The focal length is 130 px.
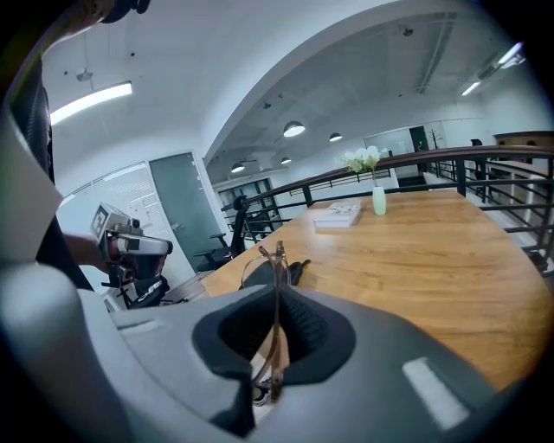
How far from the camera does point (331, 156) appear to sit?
517.2cm

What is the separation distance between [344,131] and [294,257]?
19.806 ft

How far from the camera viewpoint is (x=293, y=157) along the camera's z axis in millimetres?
5891

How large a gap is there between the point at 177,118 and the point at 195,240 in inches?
104.20

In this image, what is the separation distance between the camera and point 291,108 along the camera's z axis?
131.40 inches

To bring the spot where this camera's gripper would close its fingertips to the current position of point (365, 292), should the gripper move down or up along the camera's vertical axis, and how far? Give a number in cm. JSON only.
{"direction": "down", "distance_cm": 9.4}

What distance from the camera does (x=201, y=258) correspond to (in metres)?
2.462

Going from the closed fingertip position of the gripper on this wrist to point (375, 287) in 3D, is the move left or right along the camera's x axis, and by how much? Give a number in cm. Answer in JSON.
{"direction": "right", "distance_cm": 21.4}

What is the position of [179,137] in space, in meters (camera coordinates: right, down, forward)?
(-2.008, -1.755, 2.024)

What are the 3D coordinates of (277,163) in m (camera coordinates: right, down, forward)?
(-0.005, -2.992, 6.231)

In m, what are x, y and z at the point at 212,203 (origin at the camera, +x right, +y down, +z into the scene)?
(-1.388, -0.401, 2.610)

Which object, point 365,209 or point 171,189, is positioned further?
point 171,189

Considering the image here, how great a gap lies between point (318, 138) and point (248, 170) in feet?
11.216

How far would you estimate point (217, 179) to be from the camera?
4.759 meters

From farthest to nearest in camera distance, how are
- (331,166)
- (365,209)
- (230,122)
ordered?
(331,166), (230,122), (365,209)

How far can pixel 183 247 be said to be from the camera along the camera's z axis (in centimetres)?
226.0

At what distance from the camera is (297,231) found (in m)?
0.658

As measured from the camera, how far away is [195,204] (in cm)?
241.0

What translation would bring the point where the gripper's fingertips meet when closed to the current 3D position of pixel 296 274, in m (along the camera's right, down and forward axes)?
(0.054, 0.077, 0.204)

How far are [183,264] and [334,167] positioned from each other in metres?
6.261

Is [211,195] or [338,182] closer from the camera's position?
[211,195]

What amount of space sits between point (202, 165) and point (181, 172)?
0.455 metres

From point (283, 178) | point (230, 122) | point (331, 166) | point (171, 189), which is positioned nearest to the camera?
point (230, 122)

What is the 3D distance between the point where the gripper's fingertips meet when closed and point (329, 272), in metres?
0.270

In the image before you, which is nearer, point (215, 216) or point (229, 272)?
point (229, 272)

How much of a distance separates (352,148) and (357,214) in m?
5.708

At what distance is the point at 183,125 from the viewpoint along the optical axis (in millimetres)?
2020
